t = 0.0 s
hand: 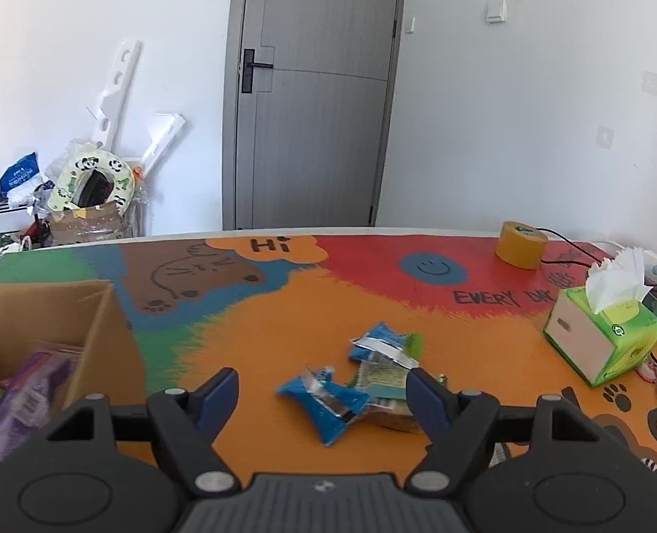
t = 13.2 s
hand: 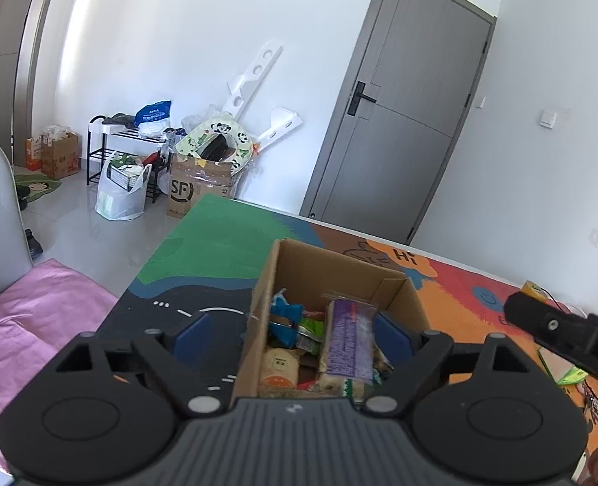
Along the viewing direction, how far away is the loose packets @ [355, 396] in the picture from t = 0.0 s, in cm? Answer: 23.3
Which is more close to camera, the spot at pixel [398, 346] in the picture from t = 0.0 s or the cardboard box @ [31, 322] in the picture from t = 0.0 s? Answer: cardboard box @ [31, 322] in the picture from t = 0.0 s
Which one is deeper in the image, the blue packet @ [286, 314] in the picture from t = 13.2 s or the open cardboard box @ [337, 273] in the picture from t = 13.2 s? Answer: open cardboard box
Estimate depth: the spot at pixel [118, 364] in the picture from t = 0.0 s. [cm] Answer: 17.4
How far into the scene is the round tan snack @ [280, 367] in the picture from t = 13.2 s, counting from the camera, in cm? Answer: 24.3
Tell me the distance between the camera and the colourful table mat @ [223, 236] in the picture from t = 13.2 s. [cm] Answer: 47.0
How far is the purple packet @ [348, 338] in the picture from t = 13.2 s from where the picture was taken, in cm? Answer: 26.3
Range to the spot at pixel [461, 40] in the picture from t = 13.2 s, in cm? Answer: 146.9
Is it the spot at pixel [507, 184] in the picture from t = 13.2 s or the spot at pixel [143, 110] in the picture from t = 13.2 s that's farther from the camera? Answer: spot at pixel [143, 110] in the picture from t = 13.2 s
